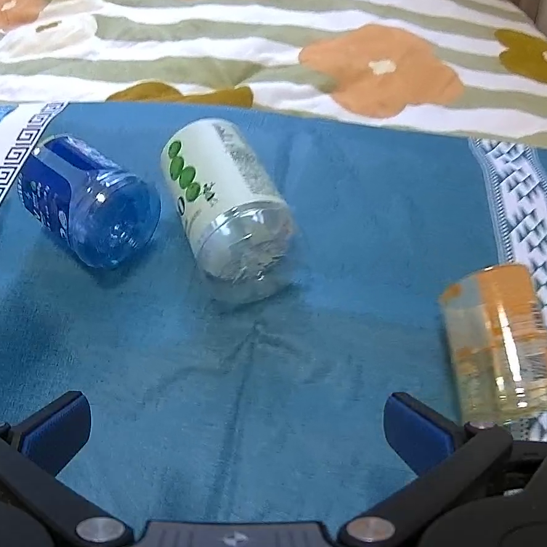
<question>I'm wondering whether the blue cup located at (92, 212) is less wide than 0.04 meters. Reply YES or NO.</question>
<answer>NO.</answer>
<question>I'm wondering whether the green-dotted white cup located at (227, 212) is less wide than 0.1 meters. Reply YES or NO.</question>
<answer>YES.</answer>
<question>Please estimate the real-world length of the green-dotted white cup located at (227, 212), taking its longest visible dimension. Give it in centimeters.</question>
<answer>11.9</answer>
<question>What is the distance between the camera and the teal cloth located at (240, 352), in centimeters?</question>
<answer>27.1</answer>
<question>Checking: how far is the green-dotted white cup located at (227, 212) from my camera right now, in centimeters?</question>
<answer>24.6</answer>
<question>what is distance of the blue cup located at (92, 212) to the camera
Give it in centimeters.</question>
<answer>26.4</answer>
